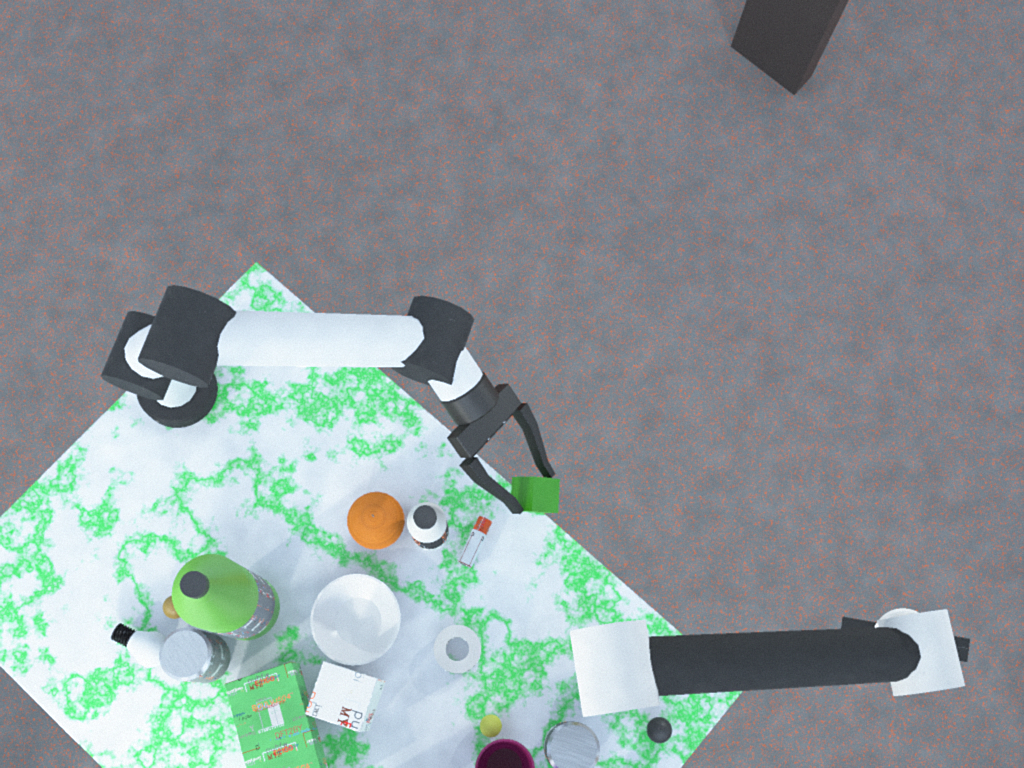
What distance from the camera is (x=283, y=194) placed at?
281.9cm

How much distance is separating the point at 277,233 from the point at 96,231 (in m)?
0.410

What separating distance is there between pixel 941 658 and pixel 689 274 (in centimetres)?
178.4

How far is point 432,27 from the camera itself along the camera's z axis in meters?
2.934

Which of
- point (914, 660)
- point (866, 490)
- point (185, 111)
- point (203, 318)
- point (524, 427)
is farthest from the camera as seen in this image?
point (185, 111)

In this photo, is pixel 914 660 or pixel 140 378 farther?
pixel 140 378

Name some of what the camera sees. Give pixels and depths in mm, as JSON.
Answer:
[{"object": "block", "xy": [536, 493], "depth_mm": 1611}, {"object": "battery", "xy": [475, 541], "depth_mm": 1685}]

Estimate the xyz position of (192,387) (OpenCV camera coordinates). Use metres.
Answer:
(-0.443, 0.005, 1.704)

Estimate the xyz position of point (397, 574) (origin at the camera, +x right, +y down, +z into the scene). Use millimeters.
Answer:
(-158, 262, 1693)

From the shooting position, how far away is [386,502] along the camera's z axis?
65.10 inches

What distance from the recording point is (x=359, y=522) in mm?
1643

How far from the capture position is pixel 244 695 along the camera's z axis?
158.5 cm

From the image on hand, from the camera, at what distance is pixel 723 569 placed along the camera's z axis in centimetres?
260.6

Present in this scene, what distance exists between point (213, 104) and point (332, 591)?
1.597 metres

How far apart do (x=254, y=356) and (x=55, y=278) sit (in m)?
1.549

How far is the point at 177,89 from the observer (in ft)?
9.465

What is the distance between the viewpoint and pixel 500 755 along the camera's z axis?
1.629 meters

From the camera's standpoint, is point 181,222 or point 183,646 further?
point 181,222
